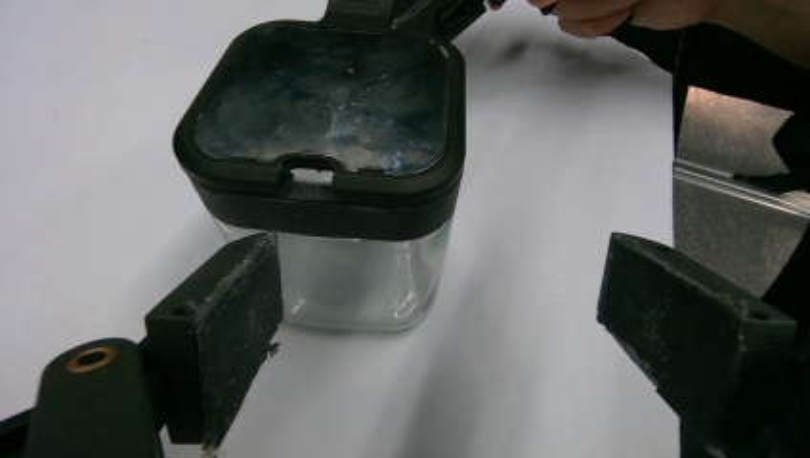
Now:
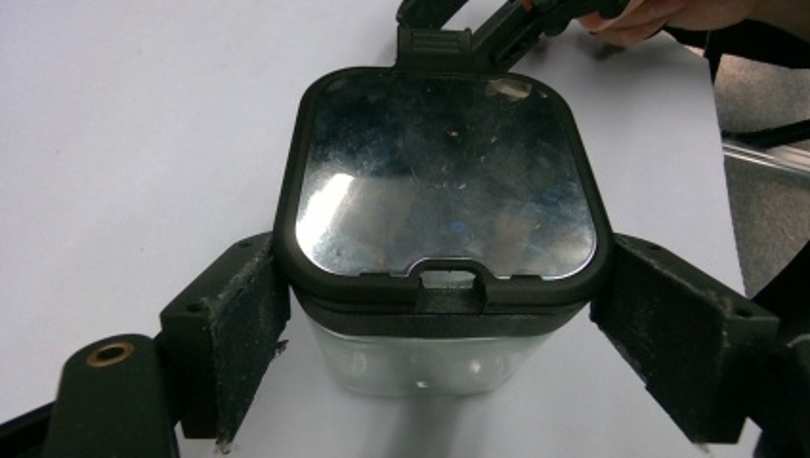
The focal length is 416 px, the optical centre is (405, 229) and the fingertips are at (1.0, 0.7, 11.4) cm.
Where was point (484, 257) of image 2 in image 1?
[341, 155]
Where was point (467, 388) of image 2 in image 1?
[389, 323]
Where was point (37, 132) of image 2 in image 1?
[39, 100]
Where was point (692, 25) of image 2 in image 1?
[655, 24]
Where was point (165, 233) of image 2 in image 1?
[135, 187]
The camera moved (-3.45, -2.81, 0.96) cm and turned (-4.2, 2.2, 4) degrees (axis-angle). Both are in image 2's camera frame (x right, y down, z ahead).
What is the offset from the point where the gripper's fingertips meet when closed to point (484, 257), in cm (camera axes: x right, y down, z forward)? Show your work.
Same point in image 1: (341, 155)
Lens distortion: small
Without the rotation = (341, 155) rotated by (4.2, -2.2, -4) degrees = (317, 128)
Shift in x = 317 - 484 = -167 px
Pixels from centre = 317 - 405 = -88 px
Depth = (focal length * move right - pixels from centre * move ahead) / shift = (416 * (-3.45) - (-88) * 0.96) / (-167) = (-1435.2 - (-84.48)) / (-167) = -1350.72 / (-167) = 8.1 cm
Right of the camera = (x - centre x) * depth / focal length = (484 - 405) * 8.1 / 416 = 1.5 cm
Down from the camera = (y - centre y) * depth / focal length = (257 - 229) * 8.1 / 416 = 0.5 cm
From the fingertips = (right, down, depth) - fingertips = (1.5, 0.5, 8.1) - (1.0, 0.7, 11.4) = (0.5, -0.2, -3.3) cm
Between the fingers? maybe
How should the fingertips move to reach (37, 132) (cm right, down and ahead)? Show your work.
Same point in image 1: (39, 100)
Lens distortion: small
Without the rotation = (39, 100) rotated by (4.2, -2.2, -4) degrees = (-10, 89)
Shift in x = -10 - 37 = -47 px
Pixels from centre = -10 - 405 = -415 px
Depth = (focal length * move right - pixels from centre * move ahead) / shift = (416 * (-3.45) - (-415) * 0.96) / (-47) = (-1435.2 - (-398.4)) / (-47) = -1036.8 / (-47) = 22.1 cm
Right of the camera: about -19.8 cm
Down from the camera: about -5.2 cm
From the fingertips = (right, down, depth) - fingertips = (-19.8, -5.2, 22.1) - (1.0, 0.7, 11.4) = (-20.8, -5.9, 10.7) cm
Between the fingers? no
